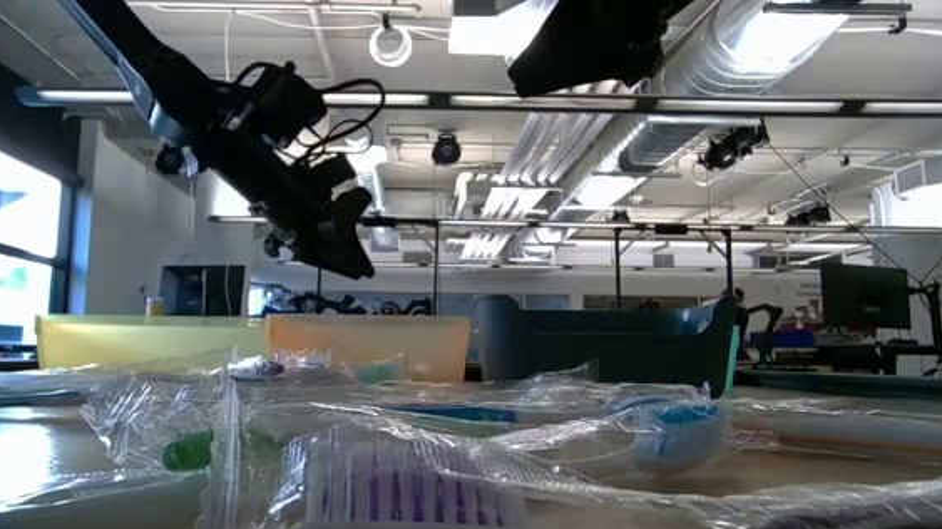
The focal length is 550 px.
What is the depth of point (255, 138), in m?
0.54
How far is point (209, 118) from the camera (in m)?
0.51
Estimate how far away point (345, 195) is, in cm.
52.3
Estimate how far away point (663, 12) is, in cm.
35.5
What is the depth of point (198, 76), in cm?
50.0
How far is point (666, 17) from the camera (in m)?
0.36
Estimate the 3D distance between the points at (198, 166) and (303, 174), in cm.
10.4
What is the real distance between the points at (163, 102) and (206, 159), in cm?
5.9
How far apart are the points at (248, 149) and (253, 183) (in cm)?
3.2
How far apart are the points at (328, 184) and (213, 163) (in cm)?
11.8
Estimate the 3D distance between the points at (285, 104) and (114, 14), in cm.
16.2
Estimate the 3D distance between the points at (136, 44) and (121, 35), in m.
0.01
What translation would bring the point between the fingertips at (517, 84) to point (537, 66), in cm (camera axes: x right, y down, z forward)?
0.9, -0.2, -2.7
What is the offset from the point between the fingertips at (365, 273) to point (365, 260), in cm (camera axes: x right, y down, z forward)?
0.2, -1.4, -2.5
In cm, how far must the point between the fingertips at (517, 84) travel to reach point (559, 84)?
3.2
